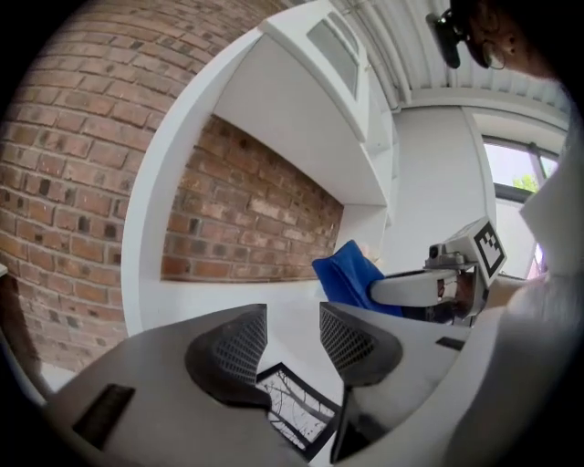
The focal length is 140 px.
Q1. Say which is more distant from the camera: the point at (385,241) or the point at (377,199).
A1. The point at (385,241)

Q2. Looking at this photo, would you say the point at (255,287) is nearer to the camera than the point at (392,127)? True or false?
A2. True

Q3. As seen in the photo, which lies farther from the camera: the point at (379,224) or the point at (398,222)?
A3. The point at (398,222)

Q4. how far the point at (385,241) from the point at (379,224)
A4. 314 mm

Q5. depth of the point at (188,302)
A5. 276 mm

